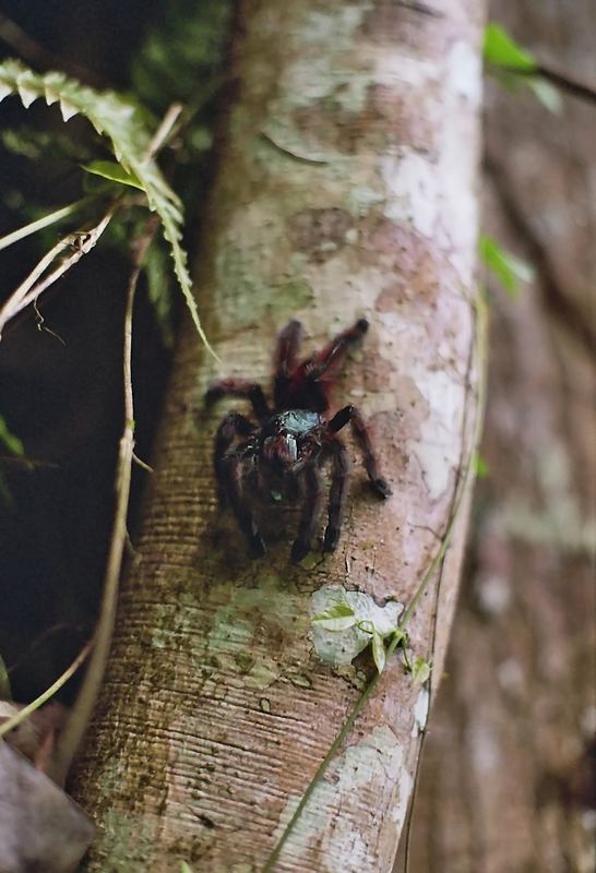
Operator: Need depth of the leaf stem at (116, 543) from the camera. Report lengths in mm.
Robot: 452 mm
Operator: Could you estimate how far pixel (170, 426) is from the camera, in mm?
Robot: 503 mm
Operator: Range to the green leaf at (504, 265), in mm?
Robot: 666 mm
Operator: Next, the distance between the green leaf at (504, 265) and the hairy spider at (290, 441). Report lengths in mm.
Robot: 233 mm
Operator: Camera distance of pixel (298, 363), in mm?
Robot: 487 mm
Operator: What's the distance from my viewpoint to pixel (371, 578), in mm?
Robot: 461 mm
Operator: What's the range from the camera to the hairy spider, in mm?
Robot: 479 mm
